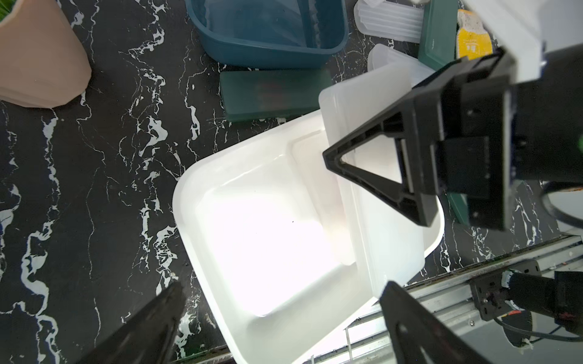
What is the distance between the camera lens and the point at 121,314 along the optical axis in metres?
0.251

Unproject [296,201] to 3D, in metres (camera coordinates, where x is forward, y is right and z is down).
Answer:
(0.318, 0.017, 0.036)

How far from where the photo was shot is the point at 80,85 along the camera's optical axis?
270 millimetres

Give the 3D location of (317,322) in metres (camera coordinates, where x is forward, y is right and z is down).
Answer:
(0.268, 0.043, 0.179)

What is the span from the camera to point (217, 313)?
0.209m

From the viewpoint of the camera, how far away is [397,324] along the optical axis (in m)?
0.088

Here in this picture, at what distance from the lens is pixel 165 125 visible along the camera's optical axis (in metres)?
0.304

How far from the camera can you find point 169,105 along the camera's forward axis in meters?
0.310

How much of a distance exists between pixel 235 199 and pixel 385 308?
0.242 m

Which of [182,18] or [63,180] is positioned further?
[182,18]

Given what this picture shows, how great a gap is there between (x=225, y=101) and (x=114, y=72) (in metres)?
0.166

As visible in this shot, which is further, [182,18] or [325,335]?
[182,18]

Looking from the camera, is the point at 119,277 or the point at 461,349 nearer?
the point at 461,349

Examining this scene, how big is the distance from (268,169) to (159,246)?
0.179 meters

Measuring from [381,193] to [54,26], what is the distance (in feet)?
1.147

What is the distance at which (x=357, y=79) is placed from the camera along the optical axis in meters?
0.154

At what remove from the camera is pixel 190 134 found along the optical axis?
311 millimetres
